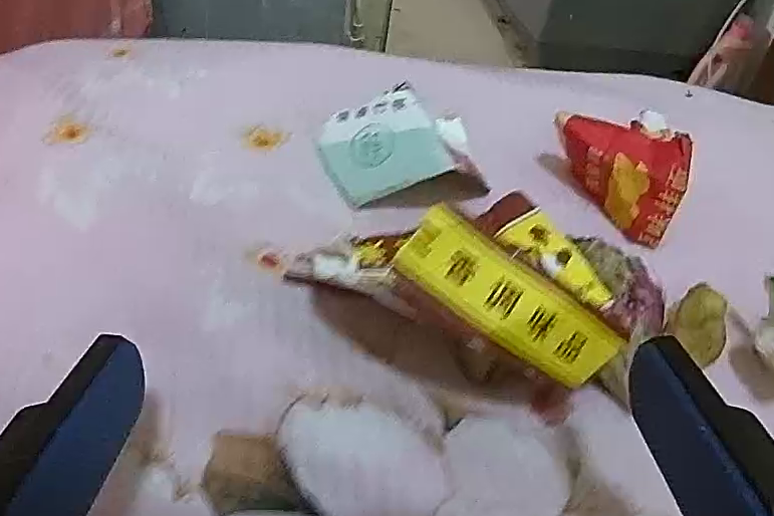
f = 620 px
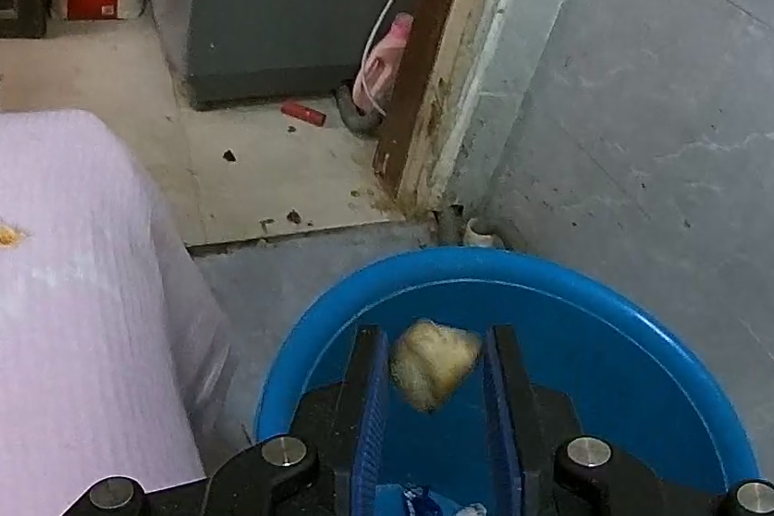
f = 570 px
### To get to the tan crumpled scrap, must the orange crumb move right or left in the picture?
right

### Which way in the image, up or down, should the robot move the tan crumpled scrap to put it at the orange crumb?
up

